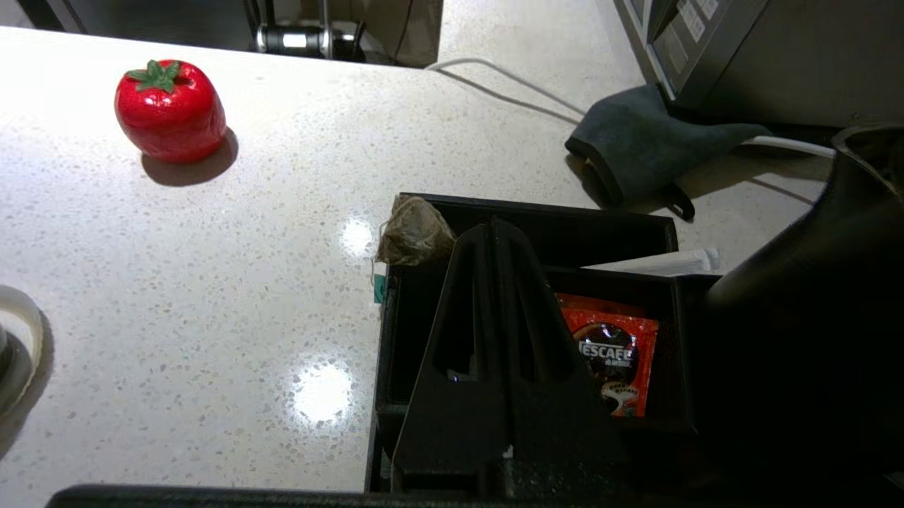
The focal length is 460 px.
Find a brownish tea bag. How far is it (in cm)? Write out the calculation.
Pixel: (414, 235)
Edge pixels: (412, 266), (424, 200)
Size in the image = √((424 − 412)² + (266 − 200)²) = 67 px
Physical size ≈ 3.4 cm
Depth = focal length × physical size / size in the image = 460 × 3.4 / 67 = 23.3 cm
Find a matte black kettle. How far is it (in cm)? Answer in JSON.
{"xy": [811, 297], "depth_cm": 18.5}
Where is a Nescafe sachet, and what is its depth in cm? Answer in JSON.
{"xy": [615, 353], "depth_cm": 25.8}
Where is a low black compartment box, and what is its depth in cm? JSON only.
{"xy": [536, 212], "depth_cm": 26.0}
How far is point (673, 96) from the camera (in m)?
0.42
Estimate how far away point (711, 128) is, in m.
0.40
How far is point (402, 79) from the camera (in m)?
0.47
